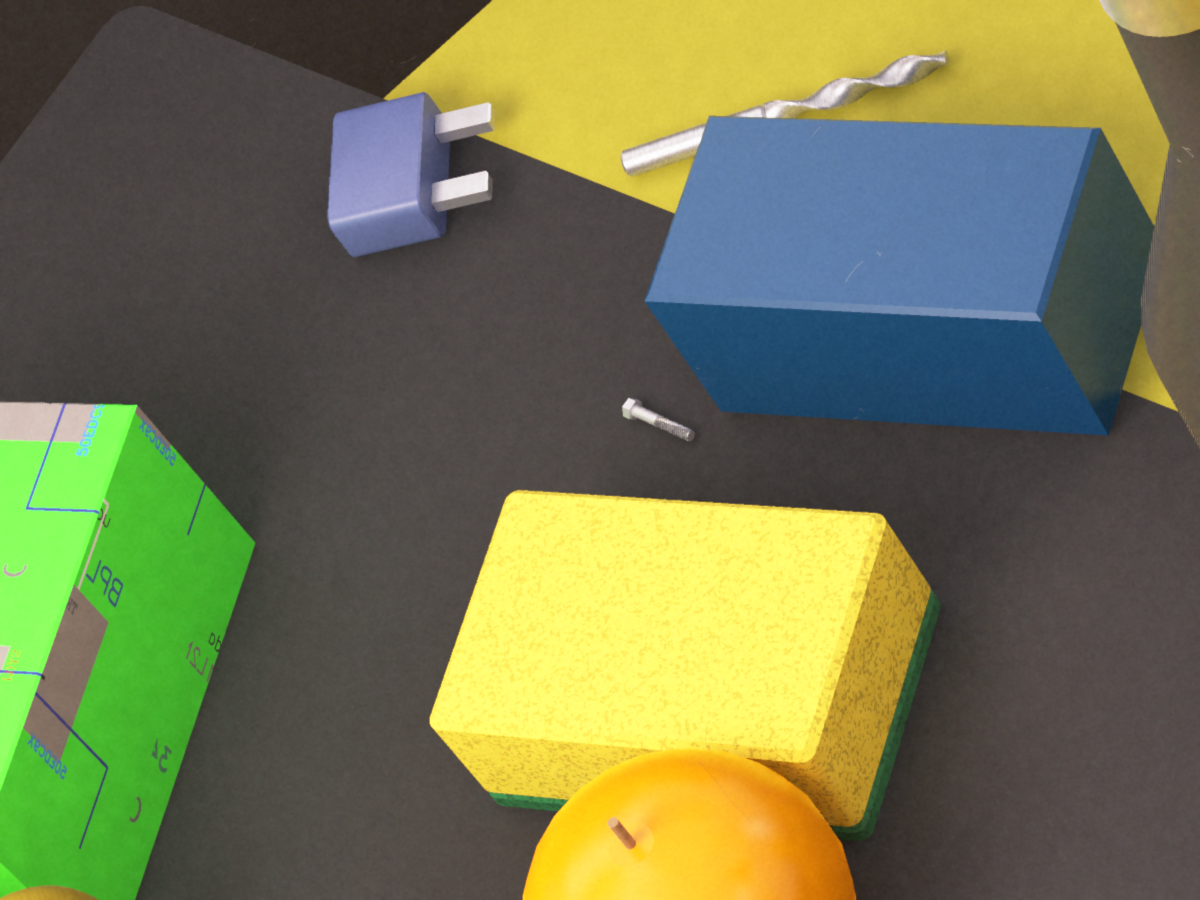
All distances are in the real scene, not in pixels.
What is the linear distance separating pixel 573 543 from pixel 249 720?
0.11 m

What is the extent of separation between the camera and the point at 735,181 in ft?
3.98

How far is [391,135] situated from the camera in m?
1.31

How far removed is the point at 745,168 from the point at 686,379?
66mm

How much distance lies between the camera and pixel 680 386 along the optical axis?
125.4 cm

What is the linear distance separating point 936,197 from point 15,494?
0.23m

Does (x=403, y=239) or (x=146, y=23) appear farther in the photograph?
(x=146, y=23)

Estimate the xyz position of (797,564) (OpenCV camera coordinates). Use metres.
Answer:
(0.045, 0.026, 1.160)

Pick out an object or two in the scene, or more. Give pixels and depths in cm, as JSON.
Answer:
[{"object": "charger", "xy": [400, 172], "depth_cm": 130.4}, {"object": "block", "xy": [907, 272], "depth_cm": 117.8}]

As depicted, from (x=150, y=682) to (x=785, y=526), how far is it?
6.75 inches

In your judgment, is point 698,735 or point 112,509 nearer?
point 698,735

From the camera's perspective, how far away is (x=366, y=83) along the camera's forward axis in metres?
1.66

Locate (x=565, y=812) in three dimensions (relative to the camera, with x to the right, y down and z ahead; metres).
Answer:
(-0.008, 0.080, 1.122)

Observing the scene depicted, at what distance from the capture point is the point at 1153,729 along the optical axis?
3.768 ft

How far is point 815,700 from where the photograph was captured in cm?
113.8

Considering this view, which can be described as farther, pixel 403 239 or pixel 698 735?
pixel 403 239

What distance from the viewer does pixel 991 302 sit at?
1163mm

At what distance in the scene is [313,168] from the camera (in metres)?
1.34
